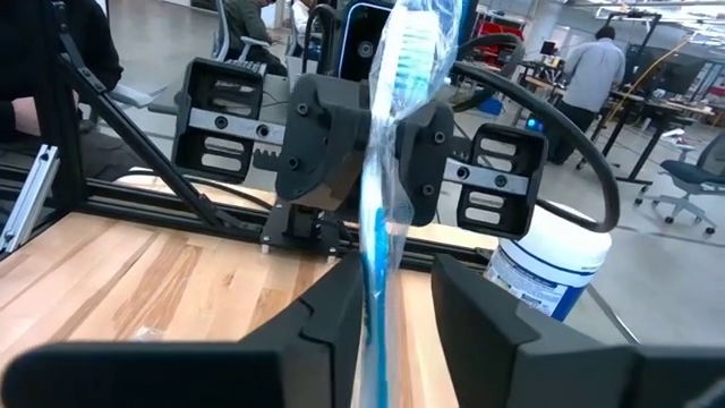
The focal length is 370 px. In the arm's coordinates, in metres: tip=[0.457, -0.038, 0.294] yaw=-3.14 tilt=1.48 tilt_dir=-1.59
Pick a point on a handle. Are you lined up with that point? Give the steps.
Handle: pixel (372, 255)
Going straight down, the gripper lands at: (398, 267)
Gap right in the picture ≈ -0.010 m
Gap up in the picture ≈ -0.004 m
Picture right, in the arm's axes = (cos(yaw), sin(yaw)) = (cos(-3.14), sin(-3.14)) = (-1.000, -0.002)
Picture up, in the arm's axes = (-sin(yaw), cos(yaw)) = (0.002, -1.000)
Move = gap right * picture right + gap up * picture up = -0.010 * (-1.000, -0.002) + (-0.004) * (0.002, -1.000) = (0.010, 0.004) m
Target = tip + move = (0.457, -0.038) + (0.010, 0.004) = (0.467, -0.034) m
Length of the move = sqrt(0.010^2 + 0.004^2) = 0.011 m
Lined up (within 0.02 m)? 0.011 < 0.02, so yes
